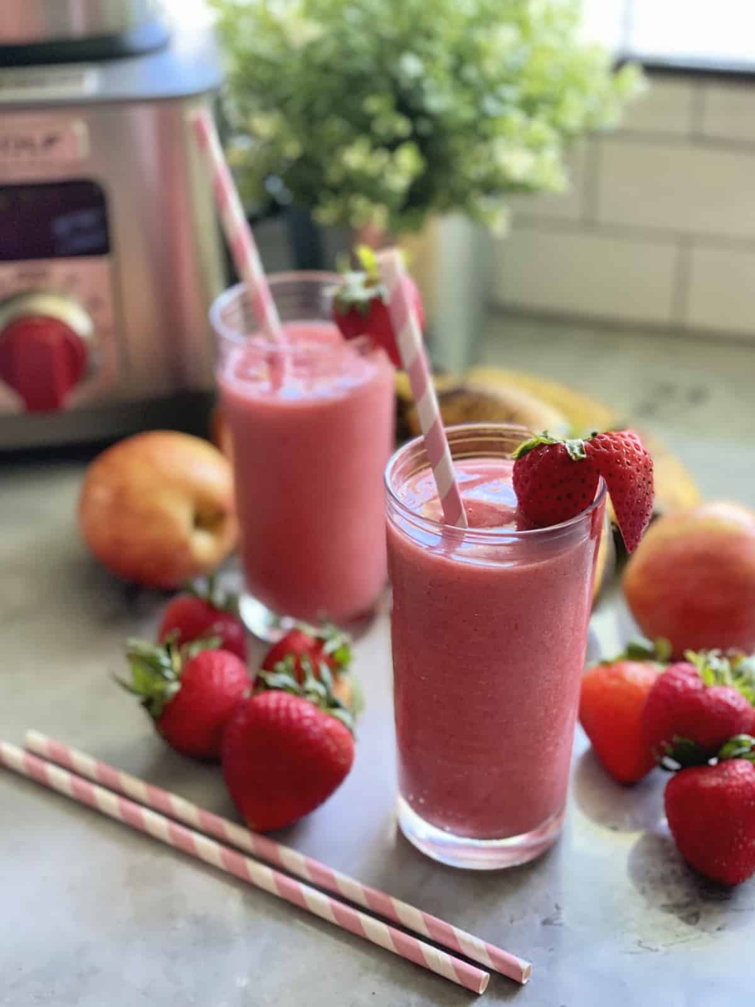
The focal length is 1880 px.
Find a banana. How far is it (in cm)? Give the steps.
Location: (541, 415)
Endpoints: (399, 372), (701, 496)
Apparent size = sqrt((701 - 399)^2 + (496 - 372)^2) = 326 px
Actual size: about 13.2 cm
Distance = focal length * actual size / apparent size = 1880 * 13.2 / 326 = 76.1 cm
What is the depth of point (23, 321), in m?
0.745
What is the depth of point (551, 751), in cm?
59.4
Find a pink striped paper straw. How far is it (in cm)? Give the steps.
Location: (282, 856)
Endpoints: (24, 739), (528, 973)
Apparent size = sqrt((528 - 24)^2 + (973 - 739)^2) = 556 px
Actual size: about 17.7 cm
Distance = focal length * actual size / apparent size = 1880 * 17.7 / 556 = 59.8 cm
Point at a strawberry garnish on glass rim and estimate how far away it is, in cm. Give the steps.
Location: (579, 476)
Endpoints: (513, 471), (652, 486)
Apparent size = sqrt((652 - 513)^2 + (486 - 471)^2) = 140 px
Actual size: about 4.0 cm
Distance = focal length * actual size / apparent size = 1880 * 4.0 / 140 = 53.7 cm
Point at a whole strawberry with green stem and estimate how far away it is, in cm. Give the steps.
Location: (287, 748)
Endpoints: (255, 829), (325, 666)
Apparent size = sqrt((325 - 255)^2 + (829 - 666)^2) = 177 px
Actual size: about 5.7 cm
Distance = focal length * actual size / apparent size = 1880 * 5.7 / 177 = 60.5 cm
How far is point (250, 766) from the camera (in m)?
0.601
